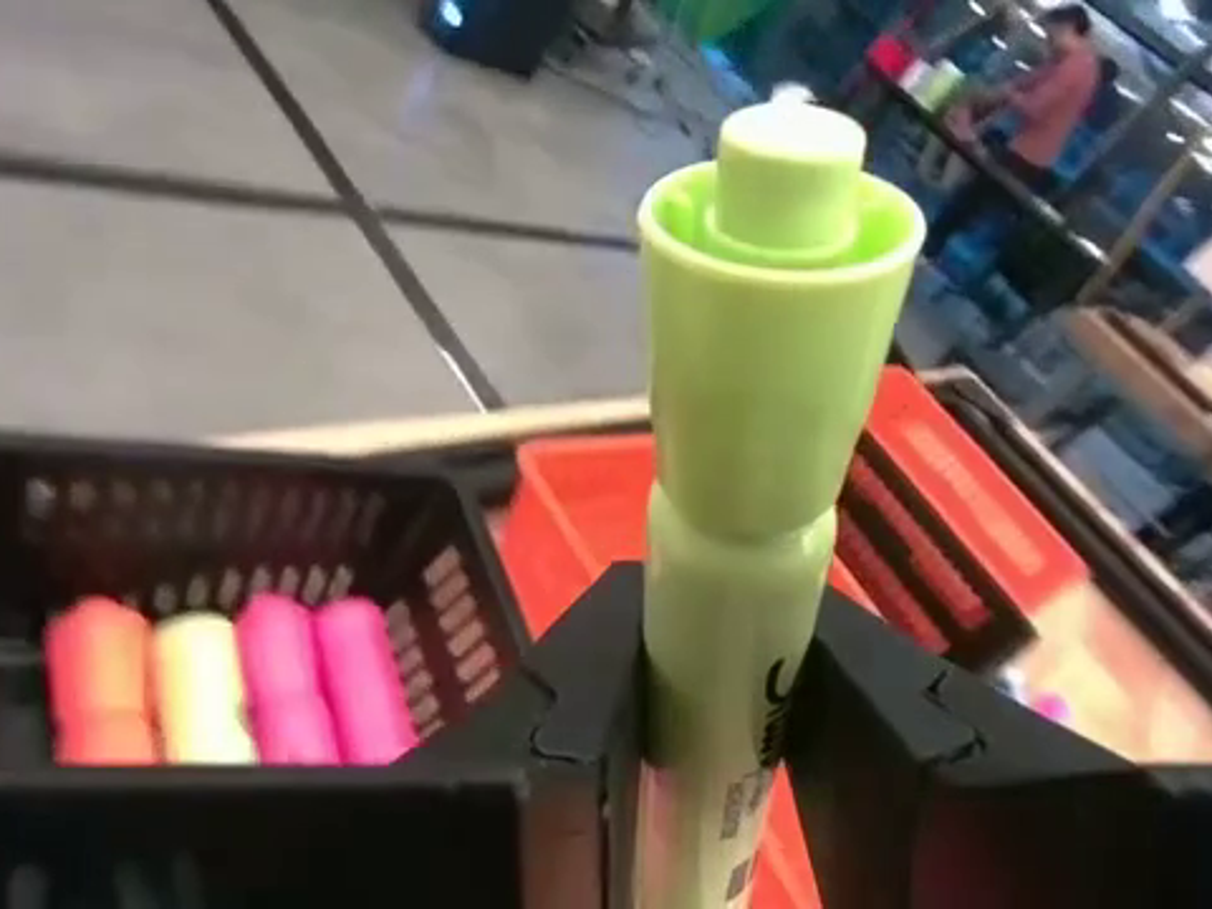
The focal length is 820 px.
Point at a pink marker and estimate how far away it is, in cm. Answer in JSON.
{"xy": [364, 690], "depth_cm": 19.5}
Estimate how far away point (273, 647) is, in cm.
19.0
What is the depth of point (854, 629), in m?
0.084
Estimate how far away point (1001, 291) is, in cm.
387.9
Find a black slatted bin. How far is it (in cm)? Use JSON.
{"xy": [172, 528], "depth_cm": 17.7}
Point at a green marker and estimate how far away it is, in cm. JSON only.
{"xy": [778, 236], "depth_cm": 4.8}
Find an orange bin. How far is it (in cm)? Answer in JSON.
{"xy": [612, 465], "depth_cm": 26.4}
